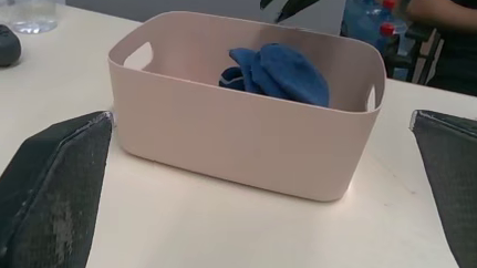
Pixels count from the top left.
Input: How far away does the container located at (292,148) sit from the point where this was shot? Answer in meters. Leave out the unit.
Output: 0.339
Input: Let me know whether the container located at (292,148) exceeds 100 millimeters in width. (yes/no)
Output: Yes.
